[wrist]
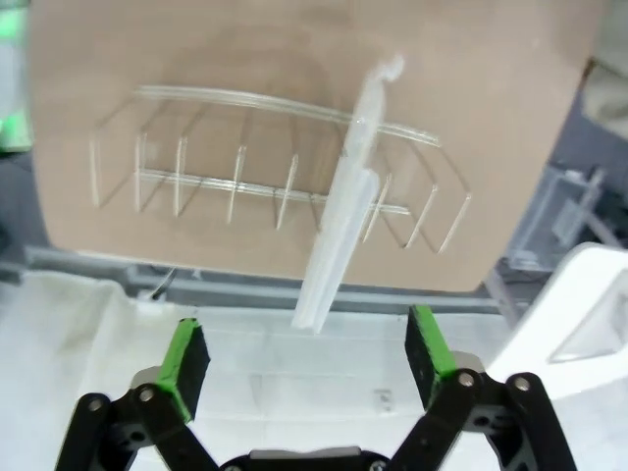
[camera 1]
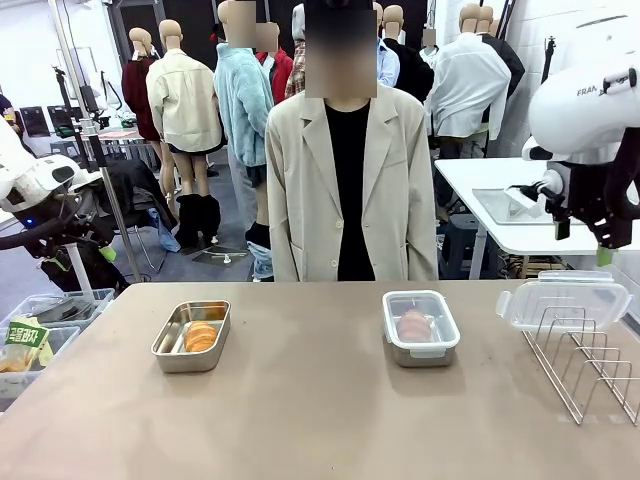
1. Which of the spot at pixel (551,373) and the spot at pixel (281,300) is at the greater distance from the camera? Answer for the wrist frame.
The spot at pixel (281,300).
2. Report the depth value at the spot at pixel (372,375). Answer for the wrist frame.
About 147.5 centimeters.
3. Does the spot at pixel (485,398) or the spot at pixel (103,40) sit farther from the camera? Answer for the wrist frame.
The spot at pixel (103,40).
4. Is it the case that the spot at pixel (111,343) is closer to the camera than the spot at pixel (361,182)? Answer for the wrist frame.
No.
